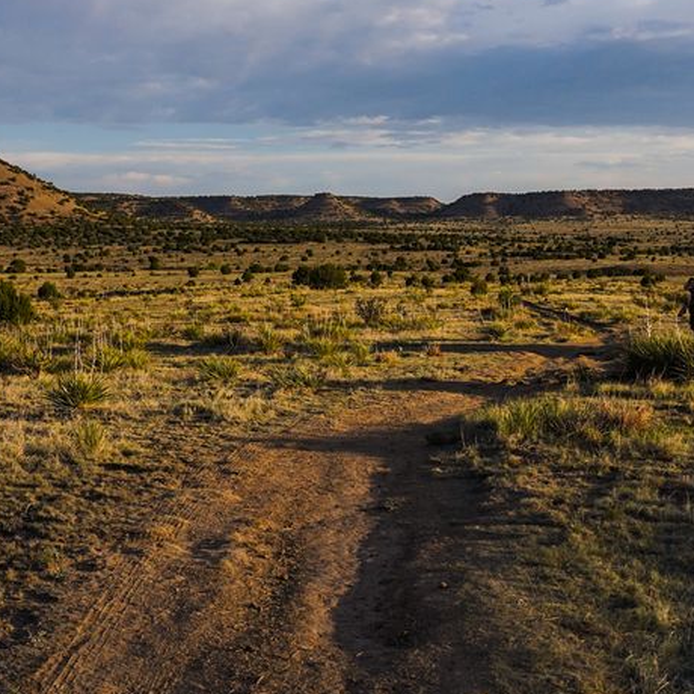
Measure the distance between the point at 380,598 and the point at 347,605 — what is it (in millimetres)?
277

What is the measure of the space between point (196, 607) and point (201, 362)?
1220cm

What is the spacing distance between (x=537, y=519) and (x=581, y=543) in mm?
853

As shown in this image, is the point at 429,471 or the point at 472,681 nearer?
the point at 472,681

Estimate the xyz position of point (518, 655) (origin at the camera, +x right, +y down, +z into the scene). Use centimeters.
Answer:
(112, 200, 589)

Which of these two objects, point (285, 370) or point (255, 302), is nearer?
point (285, 370)

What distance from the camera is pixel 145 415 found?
14408mm

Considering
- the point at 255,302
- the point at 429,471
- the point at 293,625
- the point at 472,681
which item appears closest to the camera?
the point at 472,681

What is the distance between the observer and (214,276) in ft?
171

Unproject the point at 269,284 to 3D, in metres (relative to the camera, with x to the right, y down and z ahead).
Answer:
(-3.85, -3.19, 45.40)

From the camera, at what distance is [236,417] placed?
1392 cm

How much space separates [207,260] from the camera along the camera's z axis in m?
67.1

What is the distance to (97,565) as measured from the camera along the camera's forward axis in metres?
7.97

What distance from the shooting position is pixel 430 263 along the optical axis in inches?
2412

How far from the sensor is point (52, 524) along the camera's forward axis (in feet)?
29.6

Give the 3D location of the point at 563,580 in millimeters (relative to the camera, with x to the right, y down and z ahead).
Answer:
(1710, 1828, 7052)

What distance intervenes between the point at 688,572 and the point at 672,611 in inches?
33.5

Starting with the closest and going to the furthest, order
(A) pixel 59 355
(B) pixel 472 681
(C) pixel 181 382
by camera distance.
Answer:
1. (B) pixel 472 681
2. (C) pixel 181 382
3. (A) pixel 59 355

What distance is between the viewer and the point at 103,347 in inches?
805

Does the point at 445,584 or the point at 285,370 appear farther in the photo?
the point at 285,370

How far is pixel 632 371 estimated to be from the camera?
1664cm

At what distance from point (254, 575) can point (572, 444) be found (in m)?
5.25

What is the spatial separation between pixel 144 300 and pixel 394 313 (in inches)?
524
